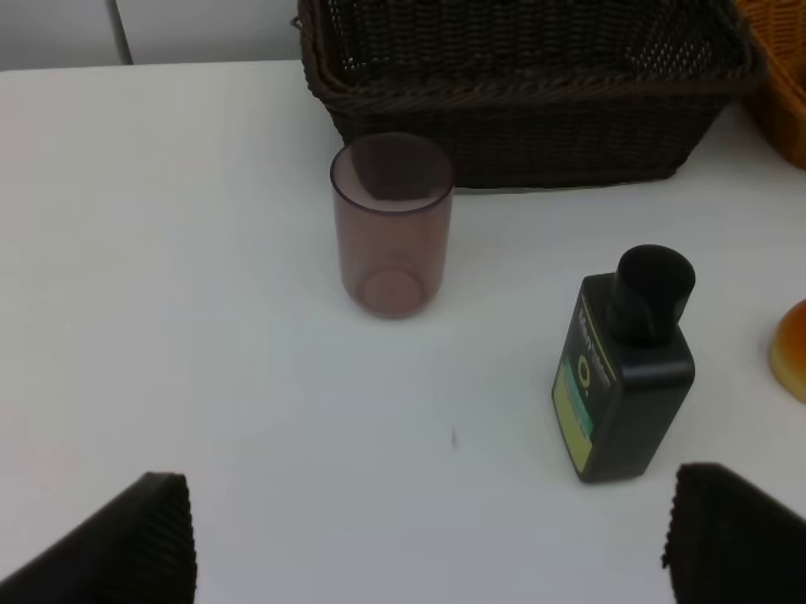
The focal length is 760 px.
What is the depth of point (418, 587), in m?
0.368
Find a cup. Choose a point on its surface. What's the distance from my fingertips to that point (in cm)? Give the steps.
Where the fingertips would meet: pixel (430, 492), depth ≈ 12.4 cm
Cup: pixel (392, 225), depth ≈ 40.3 cm
Ahead = object depth - fingertip depth = 40.3 - 12.4 = 27.9 cm
Right of the fingertips ≈ -1.2 cm
Down from the fingertips ≈ -7.3 cm
Straight-line distance = √(ahead² + right² + down²) = √(27.9² + (-1.2)² + (-7.3)²) = 28.9 cm
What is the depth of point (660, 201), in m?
0.551
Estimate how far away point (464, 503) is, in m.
0.397
